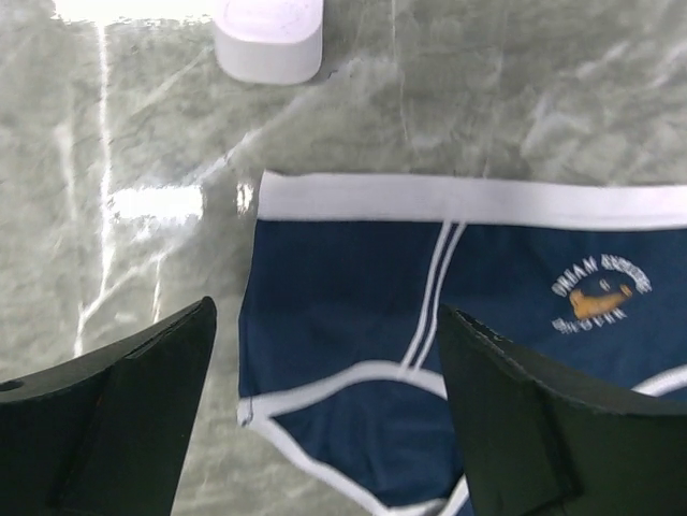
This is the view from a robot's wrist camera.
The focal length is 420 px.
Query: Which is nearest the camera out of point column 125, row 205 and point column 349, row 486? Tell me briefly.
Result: Should be point column 125, row 205.
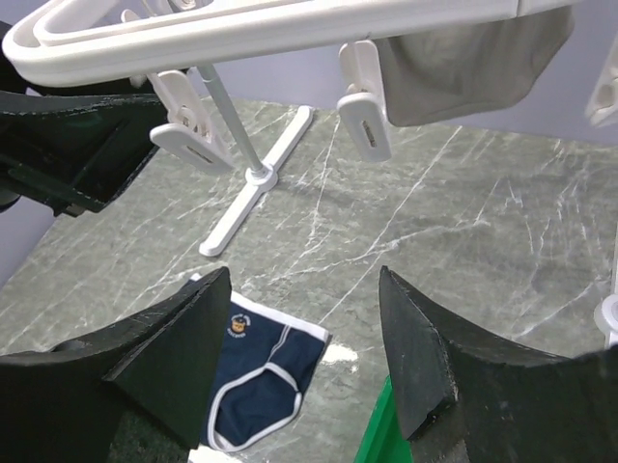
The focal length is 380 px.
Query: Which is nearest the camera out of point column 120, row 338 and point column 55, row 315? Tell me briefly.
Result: Should be point column 120, row 338.
